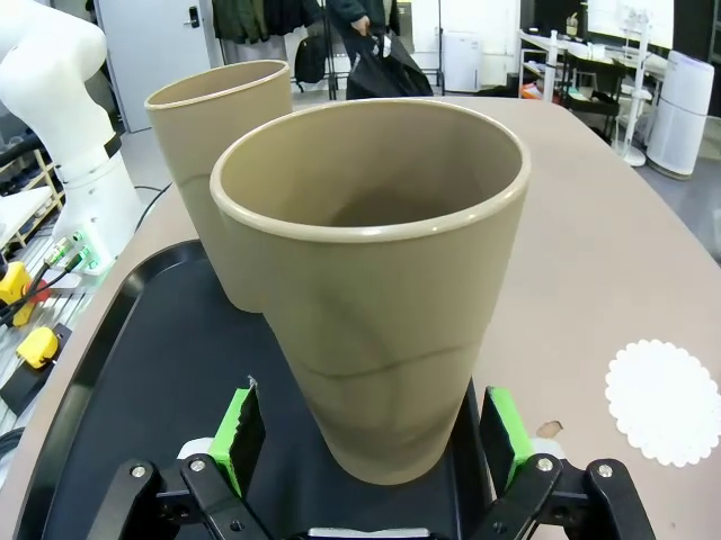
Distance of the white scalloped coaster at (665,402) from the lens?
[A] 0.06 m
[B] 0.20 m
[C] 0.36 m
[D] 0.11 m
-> B
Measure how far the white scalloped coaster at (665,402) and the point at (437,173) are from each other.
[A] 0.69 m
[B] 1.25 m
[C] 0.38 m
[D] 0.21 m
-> D
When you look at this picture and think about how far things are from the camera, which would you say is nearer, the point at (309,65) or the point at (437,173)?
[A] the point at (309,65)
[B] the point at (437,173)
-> B
